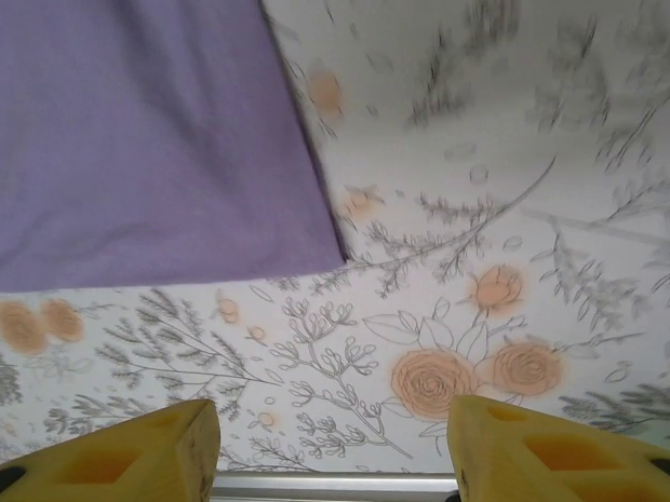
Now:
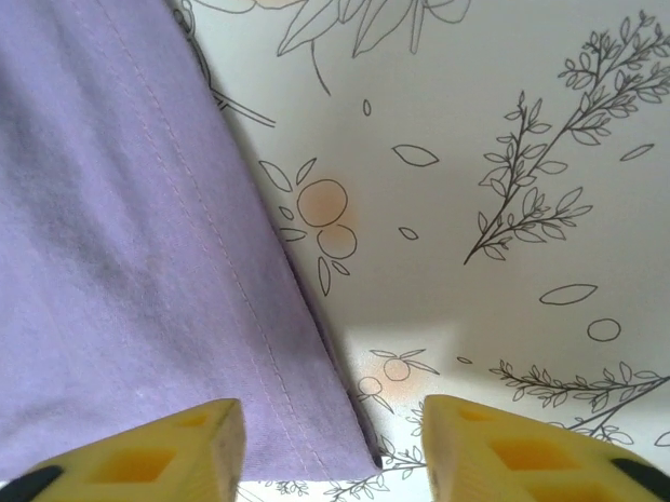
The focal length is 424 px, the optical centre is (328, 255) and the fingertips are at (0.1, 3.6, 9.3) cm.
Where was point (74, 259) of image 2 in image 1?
[162, 117]
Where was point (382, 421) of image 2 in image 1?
[349, 236]
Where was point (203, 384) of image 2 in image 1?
[238, 209]
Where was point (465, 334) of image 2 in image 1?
[401, 175]
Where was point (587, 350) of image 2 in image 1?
[469, 186]
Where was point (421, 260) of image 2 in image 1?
[378, 128]
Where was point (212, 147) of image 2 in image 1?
[258, 47]
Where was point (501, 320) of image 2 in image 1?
[422, 166]
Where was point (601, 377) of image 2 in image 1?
[476, 203]
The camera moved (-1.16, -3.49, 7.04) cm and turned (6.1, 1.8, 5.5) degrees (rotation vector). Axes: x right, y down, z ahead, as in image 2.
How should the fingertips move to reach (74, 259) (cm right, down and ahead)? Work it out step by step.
In image 1: (162, 117)
Lens distortion: small
Without the rotation = (162, 117) rotated by (-6.1, -1.8, -5.5) degrees = (141, 181)
Parallax in y = 181 − 259 = -78 px
Pixels from centre = 181 − 255 = -74 px
Depth = (focal length × move down − pixels from centre × move ahead) / parallax = (424 × (-3.49) − (-74) × 7.04) / (-78) = (-1479.76 − (-520.96)) / (-78) = -958.8 / (-78) = 12.3 cm
Right of the camera = (x − centre x) × depth / focal length = (74 − 328) × 12.3 / 424 = -7.4 cm
Down from the camera = (y − centre y) × depth / focal length = (259 − 255) × 12.3 / 424 = 0.1 cm
Offset = (right, down, depth) − fingertips = (-7.4, 0.1, 12.3) − (0.1, 3.6, 9.3) = (-7.5, -3.5, 3.0) cm
Is that point where the fingertips would close? no
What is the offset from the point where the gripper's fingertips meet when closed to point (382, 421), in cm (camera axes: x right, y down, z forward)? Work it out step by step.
In image 1: (349, 236)
Lens distortion: small
Without the rotation = (349, 236) rotated by (-6.1, -1.8, -5.5) degrees = (336, 280)
Parallax in y = 280 − 421 = -141 px
Pixels from centre = 280 − 255 = 25 px
Depth = (focal length × move down − pixels from centre × move ahead) / parallax = (424 × (-3.49) − 25 × 7.04) / (-141) = (-1479.76 − 176) / (-141) = -1655.76 / (-141) = 11.7 cm
Right of the camera = (x − centre x) × depth / focal length = (382 − 328) × 11.7 / 424 = 1.5 cm
Down from the camera = (y − centre y) × depth / focal length = (421 − 255) × 11.7 / 424 = 4.6 cm
Offset = (right, down, depth) − fingertips = (1.5, 4.6, 11.7) − (0.1, 3.6, 9.3) = (1.4, 1.0, 2.4) cm
Is that point where the fingertips would close? no
